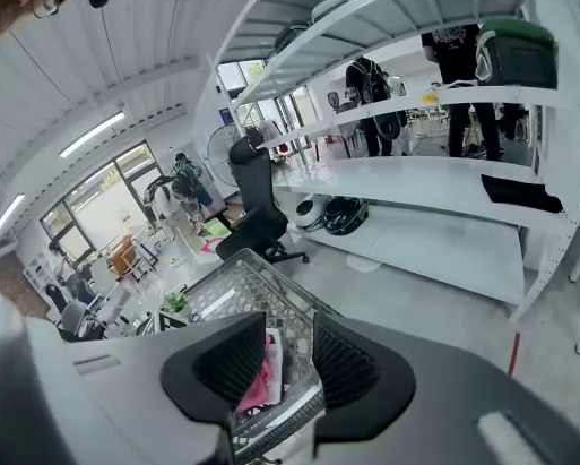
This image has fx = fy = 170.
> Tell me how far it is between point [406, 235] and point [319, 164]. Report lengths in metres. Round it.
Around 1.0 meters.
> Please tell me the depth of point [329, 143] as seen from the camera. Report lengths in metres. Round it.
Around 5.1 meters.
> Check whether the distance from the camera to point [157, 131] is below 1 meter.
No.
